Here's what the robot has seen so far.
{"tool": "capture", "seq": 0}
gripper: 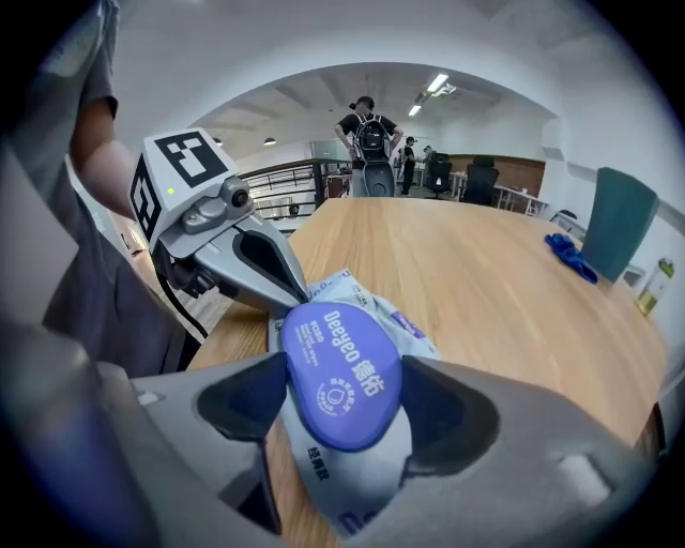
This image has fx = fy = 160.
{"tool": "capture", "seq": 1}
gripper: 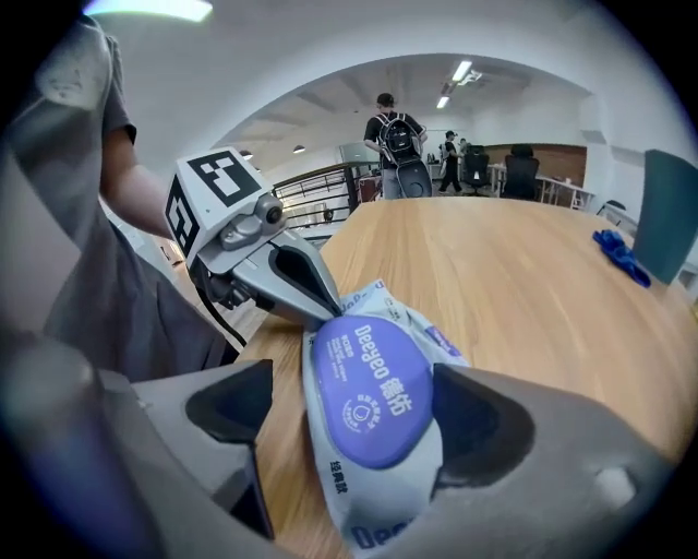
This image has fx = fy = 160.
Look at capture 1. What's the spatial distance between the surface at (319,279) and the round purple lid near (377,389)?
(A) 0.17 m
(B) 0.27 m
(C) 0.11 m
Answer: C
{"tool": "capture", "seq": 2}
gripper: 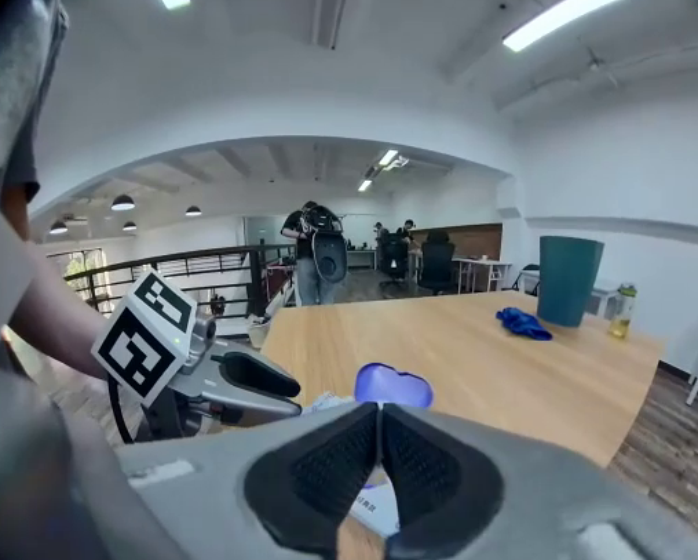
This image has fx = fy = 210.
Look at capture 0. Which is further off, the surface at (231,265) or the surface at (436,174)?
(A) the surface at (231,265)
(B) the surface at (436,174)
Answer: B
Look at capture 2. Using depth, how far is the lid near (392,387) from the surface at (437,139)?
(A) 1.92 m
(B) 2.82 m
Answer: B
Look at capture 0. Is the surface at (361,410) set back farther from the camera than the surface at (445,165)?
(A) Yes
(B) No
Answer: B
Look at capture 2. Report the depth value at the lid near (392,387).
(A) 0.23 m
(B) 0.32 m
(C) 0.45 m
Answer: A
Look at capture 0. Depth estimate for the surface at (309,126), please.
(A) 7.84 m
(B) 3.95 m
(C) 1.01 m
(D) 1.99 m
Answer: B
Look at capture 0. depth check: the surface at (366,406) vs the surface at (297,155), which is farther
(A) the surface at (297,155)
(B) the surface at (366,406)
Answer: A
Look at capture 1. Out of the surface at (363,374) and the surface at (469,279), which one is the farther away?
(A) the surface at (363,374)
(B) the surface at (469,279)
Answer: B
